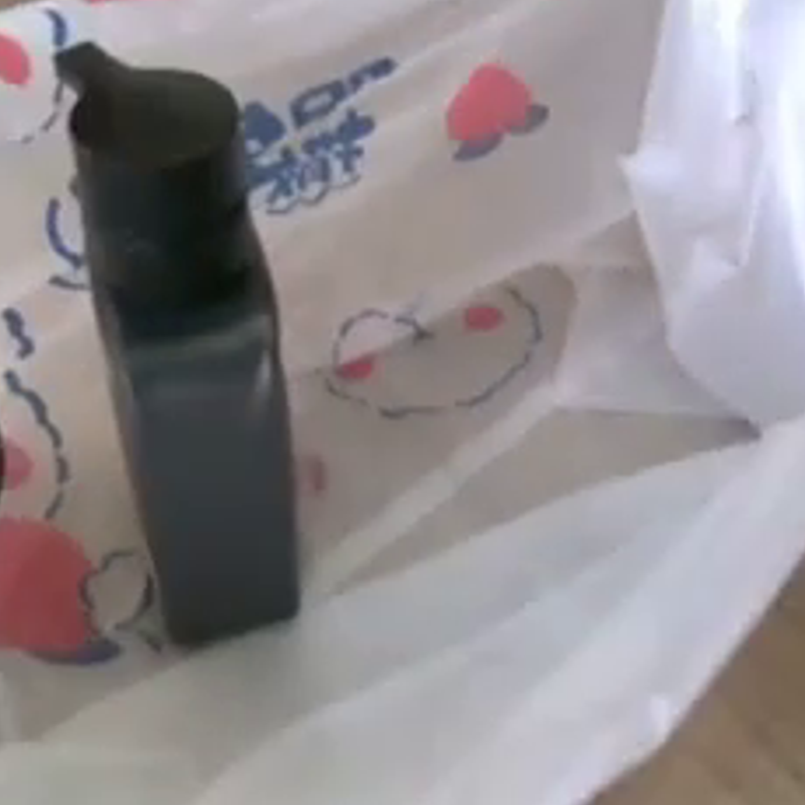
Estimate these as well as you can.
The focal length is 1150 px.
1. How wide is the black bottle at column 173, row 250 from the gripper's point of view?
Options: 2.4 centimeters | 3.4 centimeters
3.4 centimeters
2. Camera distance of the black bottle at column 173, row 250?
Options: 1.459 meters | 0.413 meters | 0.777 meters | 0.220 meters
0.220 meters
